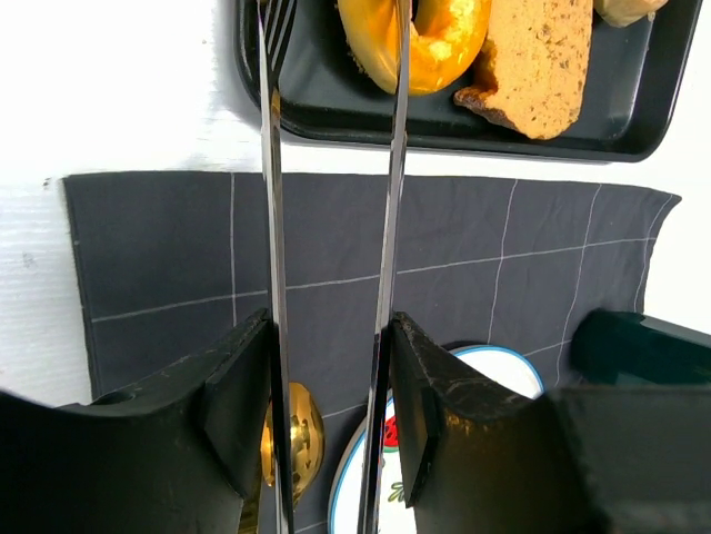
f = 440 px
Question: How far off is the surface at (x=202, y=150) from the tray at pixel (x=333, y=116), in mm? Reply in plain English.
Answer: The straight-line distance between the tray at pixel (x=333, y=116) and the surface at (x=202, y=150) is 68 mm.

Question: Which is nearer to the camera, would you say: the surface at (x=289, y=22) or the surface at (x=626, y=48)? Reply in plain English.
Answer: Comparing the surface at (x=289, y=22) with the surface at (x=626, y=48), the nearer to the camera is the surface at (x=289, y=22).

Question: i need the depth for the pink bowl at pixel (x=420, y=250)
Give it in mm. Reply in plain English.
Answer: I don't see a pink bowl.

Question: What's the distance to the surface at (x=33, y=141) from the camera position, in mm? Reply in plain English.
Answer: The camera is separated from the surface at (x=33, y=141) by 169 mm.

